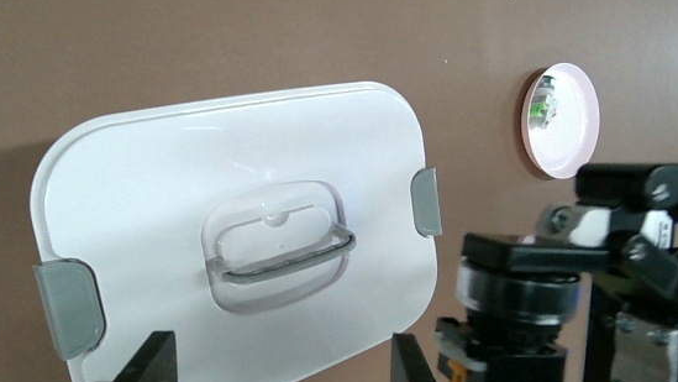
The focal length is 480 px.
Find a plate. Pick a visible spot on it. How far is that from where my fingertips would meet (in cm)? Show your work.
Where the fingertips would meet: at (282, 368), depth ≈ 16.4 cm
Plate: at (560, 119), depth ≈ 77.1 cm
Forward = object depth - fingertip depth = 77.1 - 16.4 = 60.7 cm
Right of the fingertips ≈ 41.1 cm
Down from the fingertips ≈ -17.2 cm
Total distance = √(forward² + right² + down²) = √(60.7² + 41.1² + (-17.2)²) = 75.3 cm
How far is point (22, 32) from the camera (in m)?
0.418
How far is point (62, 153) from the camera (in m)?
0.305
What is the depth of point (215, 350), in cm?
36.3
